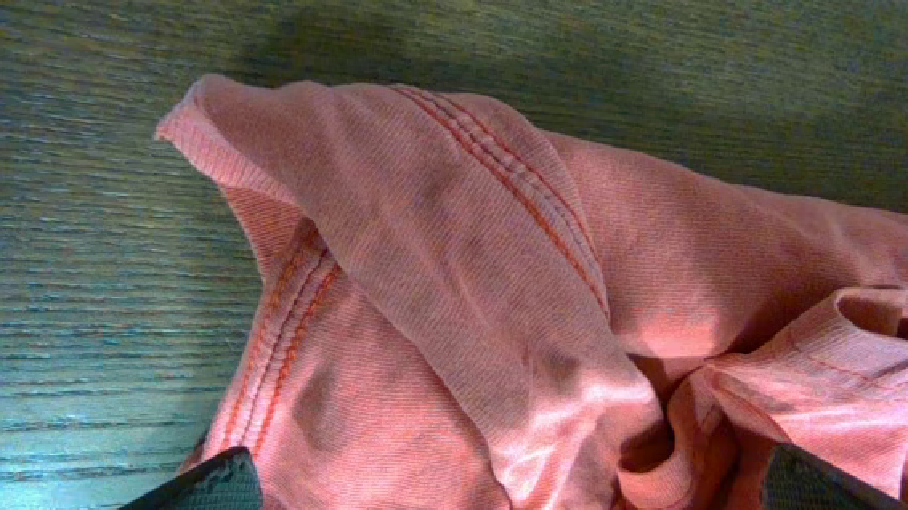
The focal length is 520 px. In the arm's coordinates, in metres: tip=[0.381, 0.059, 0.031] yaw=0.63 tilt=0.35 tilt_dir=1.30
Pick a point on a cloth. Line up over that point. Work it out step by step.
Cloth: at (565, 319)
Spot straight below the gripper: (497, 448)
Gap right in the picture ≈ 0.011 m
Gap up in the picture ≈ 0.028 m
Picture right, in the arm's axes = (cos(yaw), sin(yaw)) = (cos(0.63), sin(0.63)) = (0.808, 0.589)
Picture up, in the arm's axes = (-sin(yaw), cos(yaw)) = (-0.589, 0.808)
Move = gap right × picture right + gap up × picture up = 0.011 × (0.808, 0.589) + 0.028 × (-0.589, 0.808) = (-0.008, 0.029) m
Goal = tip + move = (0.381, 0.059) + (-0.008, 0.029) = (0.373, 0.088) m
Length of the move = √((-0.008)² + 0.029²) = 0.030 m
Lined up already (within 0.02 m)? 0.030 ≥ 0.02, so no
